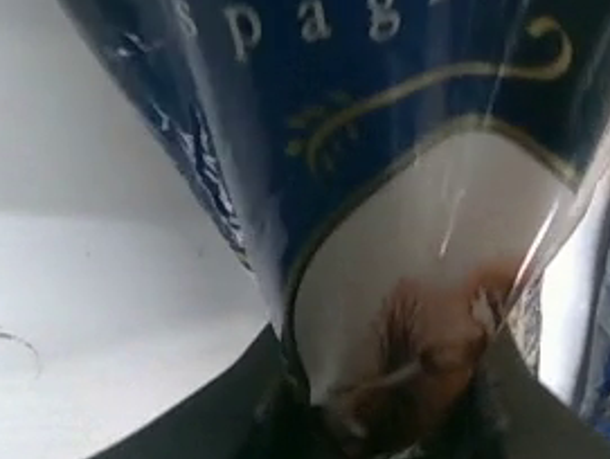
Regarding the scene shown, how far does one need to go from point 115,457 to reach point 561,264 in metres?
0.125

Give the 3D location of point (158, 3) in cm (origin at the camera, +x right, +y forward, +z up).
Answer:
(-1.2, 7.5, 1.9)

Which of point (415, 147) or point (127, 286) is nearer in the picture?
point (415, 147)

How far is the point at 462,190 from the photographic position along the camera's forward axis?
0.279ft

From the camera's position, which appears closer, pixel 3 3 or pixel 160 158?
pixel 3 3

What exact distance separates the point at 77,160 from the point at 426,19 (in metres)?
0.072

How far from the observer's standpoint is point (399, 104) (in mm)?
77

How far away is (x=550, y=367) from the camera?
0.215m

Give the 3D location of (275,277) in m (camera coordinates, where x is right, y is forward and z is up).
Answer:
(-0.003, 0.093, -0.005)

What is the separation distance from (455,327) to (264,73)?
3.8 centimetres

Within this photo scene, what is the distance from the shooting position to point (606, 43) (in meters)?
0.079

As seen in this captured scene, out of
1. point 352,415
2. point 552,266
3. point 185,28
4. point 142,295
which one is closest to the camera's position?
point 185,28

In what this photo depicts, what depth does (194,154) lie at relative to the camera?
8.8 cm

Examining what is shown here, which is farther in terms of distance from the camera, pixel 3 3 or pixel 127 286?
pixel 127 286

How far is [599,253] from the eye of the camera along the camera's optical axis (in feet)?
0.595

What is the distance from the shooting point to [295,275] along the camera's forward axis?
0.091 m

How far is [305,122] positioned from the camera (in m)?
0.078

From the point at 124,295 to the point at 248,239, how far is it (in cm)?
6.6

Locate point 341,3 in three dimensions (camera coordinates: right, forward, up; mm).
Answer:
(3, 70, 18)

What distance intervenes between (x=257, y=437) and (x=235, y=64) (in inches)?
1.42

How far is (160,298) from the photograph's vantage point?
0.511 feet

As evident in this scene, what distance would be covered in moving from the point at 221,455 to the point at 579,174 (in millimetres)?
46

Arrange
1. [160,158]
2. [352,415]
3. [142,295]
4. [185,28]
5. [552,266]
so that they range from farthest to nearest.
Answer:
[552,266], [142,295], [160,158], [352,415], [185,28]
